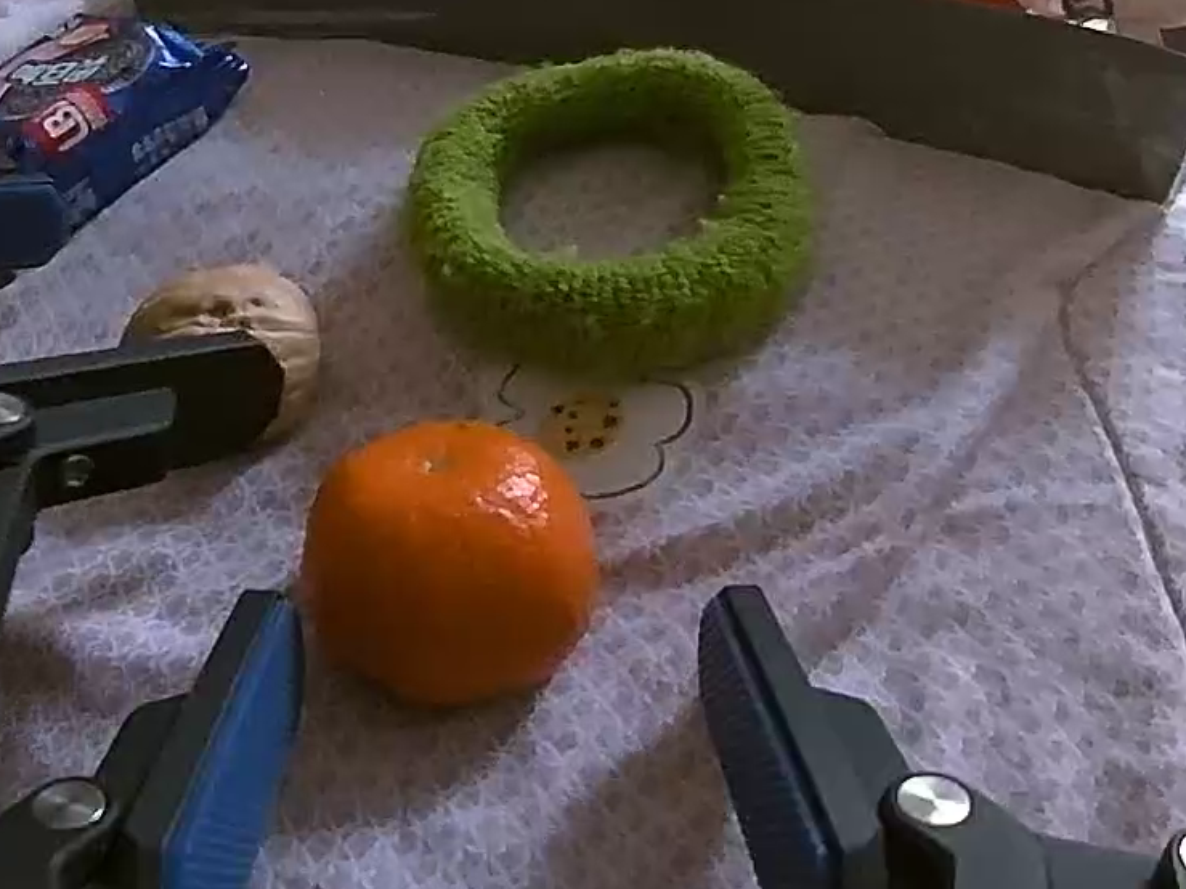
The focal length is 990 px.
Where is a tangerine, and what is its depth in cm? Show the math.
Position in the image: (451, 560)
Endpoints: (301, 575), (594, 553)
Size in pixels = sqrt((594 - 301)**2 + (575 - 553)**2) = 294 px
Real size ~ 3.8 cm
Depth = focal length * real size / size in pixels = 990 * 3.8 / 294 = 12.8 cm
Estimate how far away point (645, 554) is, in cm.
14.2
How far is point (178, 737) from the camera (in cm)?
8.7
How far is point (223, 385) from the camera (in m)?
0.135
